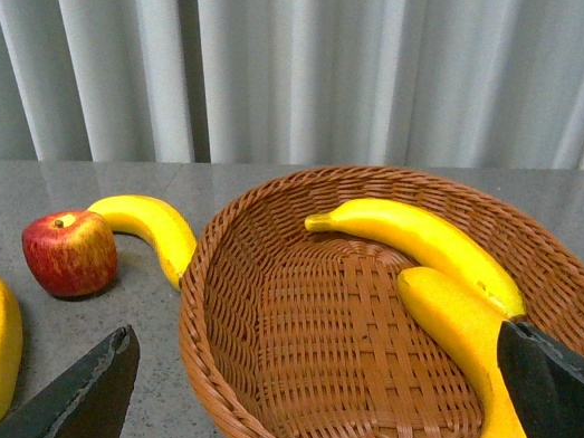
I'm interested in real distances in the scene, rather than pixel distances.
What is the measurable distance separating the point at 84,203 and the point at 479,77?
53.4 centimetres

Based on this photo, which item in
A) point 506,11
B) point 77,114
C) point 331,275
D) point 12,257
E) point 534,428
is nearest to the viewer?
point 534,428

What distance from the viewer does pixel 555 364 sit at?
0.272 ft

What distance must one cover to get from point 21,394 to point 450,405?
269 mm

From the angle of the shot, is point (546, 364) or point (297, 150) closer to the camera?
point (546, 364)

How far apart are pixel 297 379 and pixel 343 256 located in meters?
0.149

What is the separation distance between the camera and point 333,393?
10.63 inches

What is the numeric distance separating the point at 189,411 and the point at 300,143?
448 millimetres

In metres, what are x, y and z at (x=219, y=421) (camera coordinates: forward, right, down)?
(0.186, -0.031, 0.087)

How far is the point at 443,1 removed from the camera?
578mm

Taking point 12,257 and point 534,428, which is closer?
point 534,428

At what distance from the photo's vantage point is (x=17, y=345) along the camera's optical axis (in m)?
0.285

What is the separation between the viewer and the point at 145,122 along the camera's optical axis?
0.667 metres

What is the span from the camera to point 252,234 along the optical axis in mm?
378

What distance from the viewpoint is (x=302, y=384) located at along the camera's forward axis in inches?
10.80

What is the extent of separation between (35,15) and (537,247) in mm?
633

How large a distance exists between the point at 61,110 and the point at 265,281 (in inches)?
18.07

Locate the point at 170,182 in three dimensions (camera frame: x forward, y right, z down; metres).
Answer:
(0.580, -0.161, -0.048)

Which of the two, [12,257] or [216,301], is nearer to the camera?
[216,301]

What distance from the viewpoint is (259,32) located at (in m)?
0.598

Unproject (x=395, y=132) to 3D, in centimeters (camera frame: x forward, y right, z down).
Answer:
(64.1, 14.6, -12.2)

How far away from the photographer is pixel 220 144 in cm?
64.1

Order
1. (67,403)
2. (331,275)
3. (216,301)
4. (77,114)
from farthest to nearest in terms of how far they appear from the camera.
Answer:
(77,114)
(331,275)
(216,301)
(67,403)
